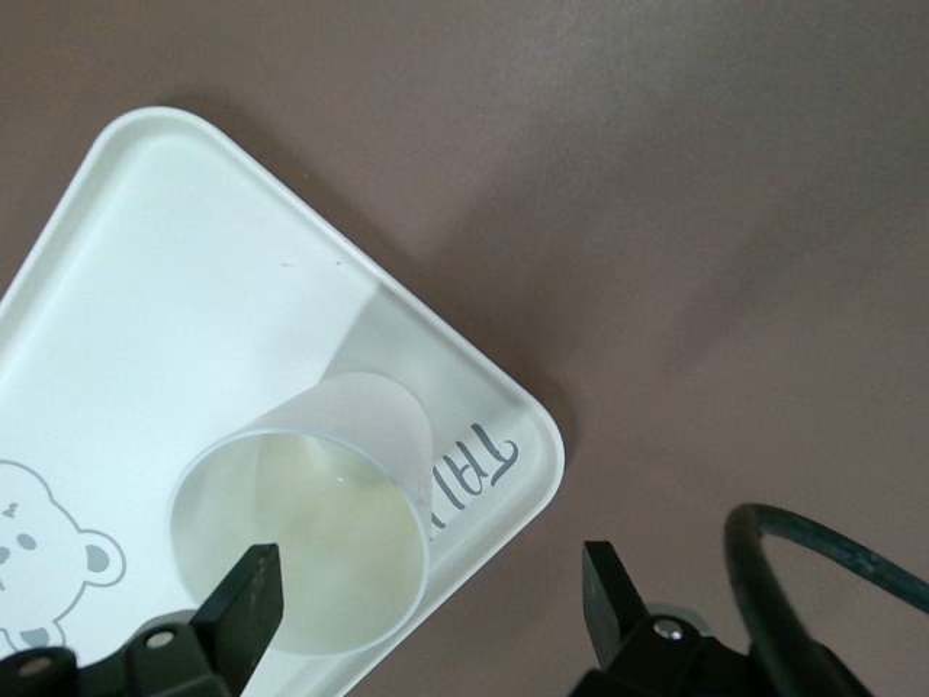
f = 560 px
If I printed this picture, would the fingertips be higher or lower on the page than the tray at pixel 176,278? Lower
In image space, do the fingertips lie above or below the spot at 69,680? Above
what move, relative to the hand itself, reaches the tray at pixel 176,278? Left: 11 cm, up: 8 cm, forward: 7 cm
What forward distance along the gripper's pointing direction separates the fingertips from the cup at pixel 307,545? Approximately 4 cm
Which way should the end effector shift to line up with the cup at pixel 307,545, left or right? Left
